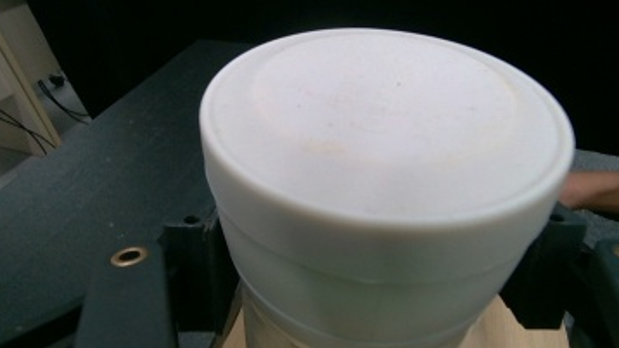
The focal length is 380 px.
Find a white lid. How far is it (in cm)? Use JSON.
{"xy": [376, 123], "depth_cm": 6.6}
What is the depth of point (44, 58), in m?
1.452
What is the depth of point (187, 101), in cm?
34.1
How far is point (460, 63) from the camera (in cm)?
8.2
